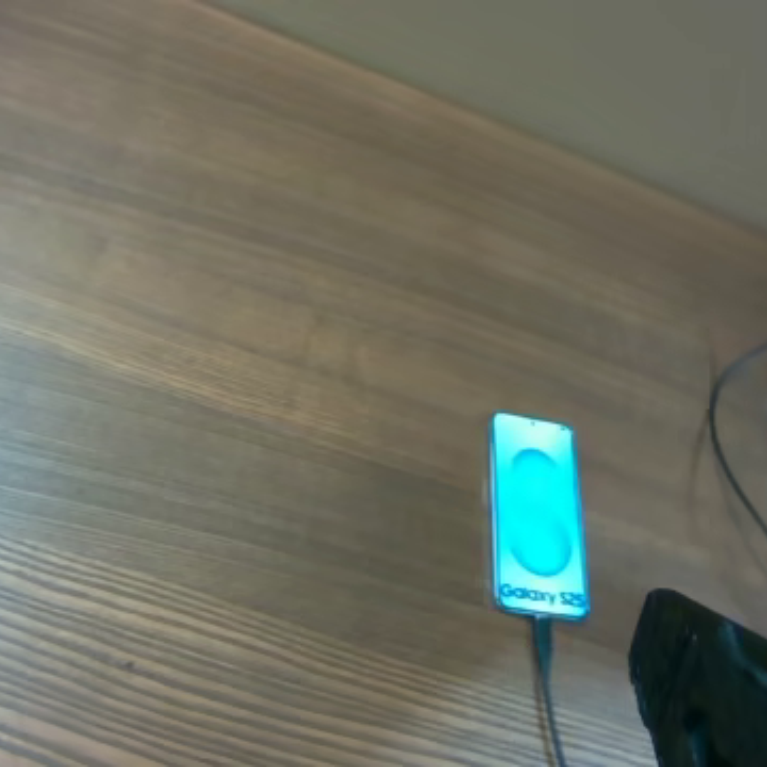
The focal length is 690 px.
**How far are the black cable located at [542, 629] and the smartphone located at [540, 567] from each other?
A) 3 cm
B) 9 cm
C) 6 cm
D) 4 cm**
D

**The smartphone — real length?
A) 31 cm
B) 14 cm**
B

